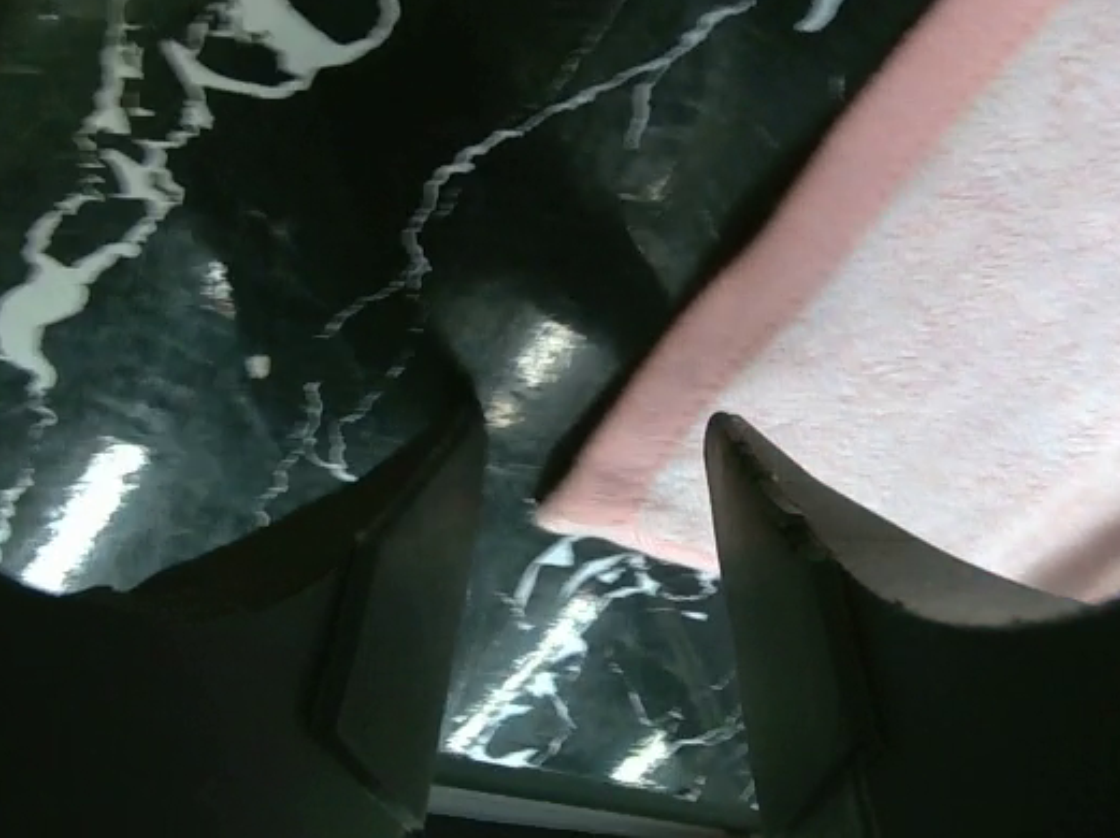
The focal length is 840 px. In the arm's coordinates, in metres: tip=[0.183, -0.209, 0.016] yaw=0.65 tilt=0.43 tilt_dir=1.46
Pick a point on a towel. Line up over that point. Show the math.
Towel: at (1004, 312)
Where the gripper would land: (574, 410)
Offset right in the picture ~ 0.093 m
Offset up in the picture ~ 0.007 m
Picture right, in the arm's axes = (cos(yaw), sin(yaw)) = (cos(0.65), sin(0.65)) = (0.796, 0.605)
Picture up, in the arm's axes = (-sin(yaw), cos(yaw)) = (-0.605, 0.796)
Move = offset right * picture right + offset up * picture up = 0.093 * (0.796, 0.605) + 0.007 * (-0.605, 0.796) = (0.070, 0.062) m
Goal = tip + move = (0.183, -0.209) + (0.070, 0.062) = (0.253, -0.147) m
Length of the move = sqrt(0.070**2 + 0.062**2) = 0.094 m
Already lined up (within 0.02 m)? 0.094 >= 0.02, so no
